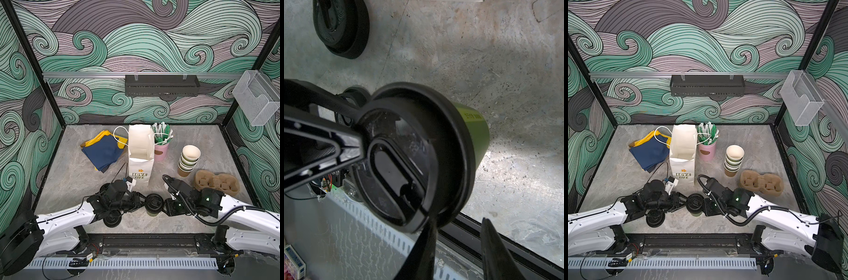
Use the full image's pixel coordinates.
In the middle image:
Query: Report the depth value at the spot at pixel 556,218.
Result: ~143 millimetres.
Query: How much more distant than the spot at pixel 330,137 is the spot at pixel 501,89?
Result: ~52 millimetres.
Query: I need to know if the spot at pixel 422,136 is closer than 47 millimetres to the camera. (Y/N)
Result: N.
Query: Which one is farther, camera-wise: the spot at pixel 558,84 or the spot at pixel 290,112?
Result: The spot at pixel 558,84.
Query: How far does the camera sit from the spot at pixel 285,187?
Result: ~109 millimetres.
